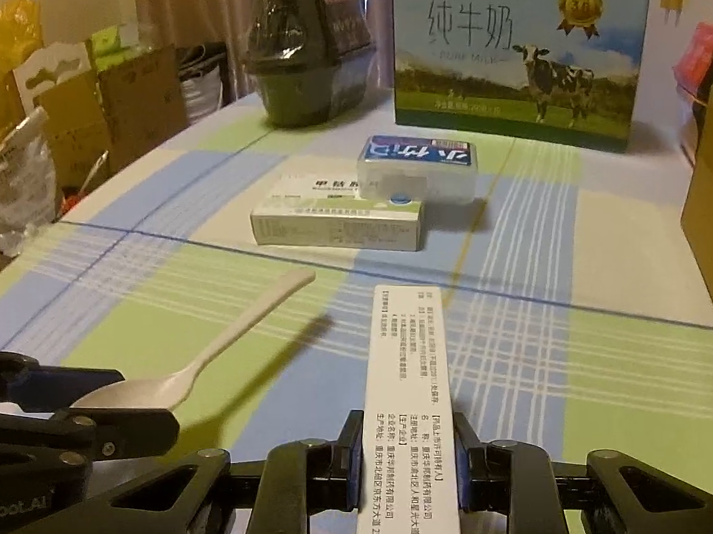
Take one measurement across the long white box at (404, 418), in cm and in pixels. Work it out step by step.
True span ≈ 2.3 cm
Edge pixels: (363, 418), (453, 418)
Apparent span = 453 - 363 = 90 px
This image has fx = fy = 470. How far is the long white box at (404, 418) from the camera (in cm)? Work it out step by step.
Depth = focal length × true span / apparent span = 470 × 2.3 / 90 = 12.0 cm
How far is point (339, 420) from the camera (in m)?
0.216
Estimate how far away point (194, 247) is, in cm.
33.7
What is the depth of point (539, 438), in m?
0.205
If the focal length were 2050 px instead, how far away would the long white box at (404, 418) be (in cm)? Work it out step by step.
Depth = focal length × true span / apparent span = 2050 × 2.3 / 90 = 52.4 cm
